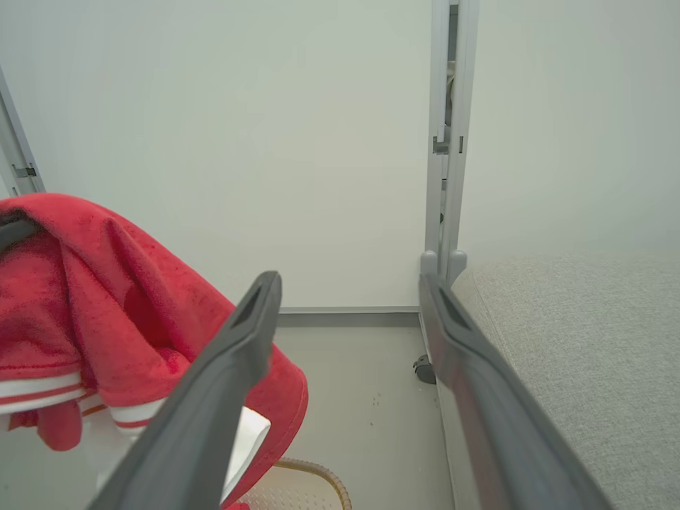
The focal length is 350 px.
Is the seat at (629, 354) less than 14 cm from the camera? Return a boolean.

false

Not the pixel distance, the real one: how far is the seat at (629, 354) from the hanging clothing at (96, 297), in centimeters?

42.1

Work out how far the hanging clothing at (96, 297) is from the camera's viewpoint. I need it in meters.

0.168

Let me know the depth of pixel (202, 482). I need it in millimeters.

59

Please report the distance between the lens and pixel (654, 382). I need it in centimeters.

28.5

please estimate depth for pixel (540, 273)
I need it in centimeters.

47.5

